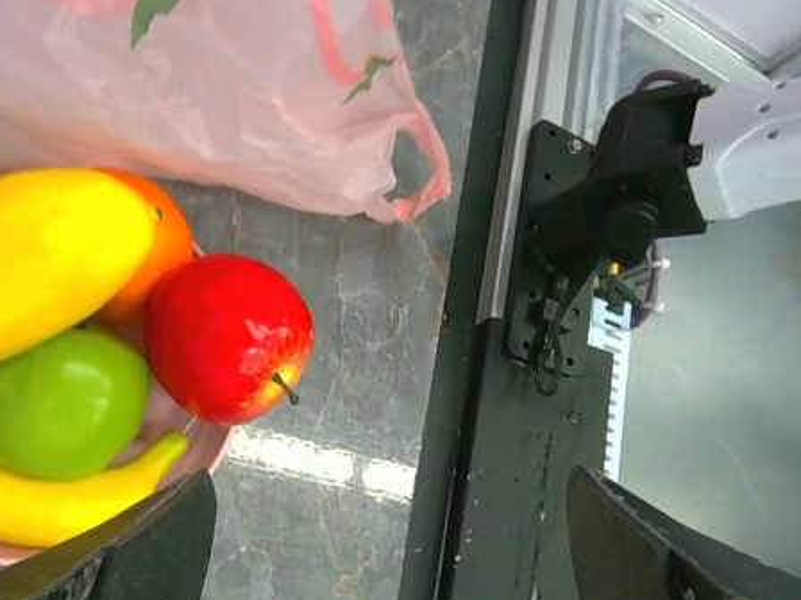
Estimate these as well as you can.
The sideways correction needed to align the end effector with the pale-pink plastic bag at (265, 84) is 5.2cm left.
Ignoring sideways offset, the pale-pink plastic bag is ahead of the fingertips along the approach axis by 20.5cm.
